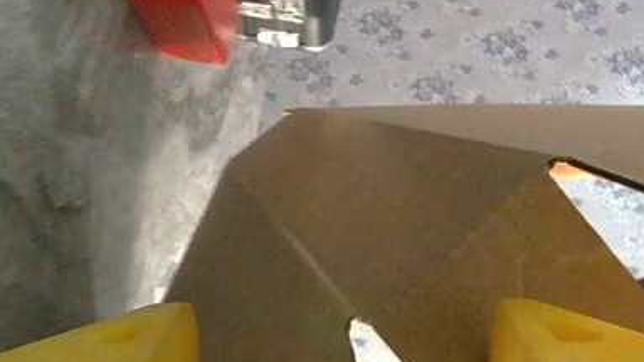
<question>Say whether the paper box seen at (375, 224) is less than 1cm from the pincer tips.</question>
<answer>No</answer>
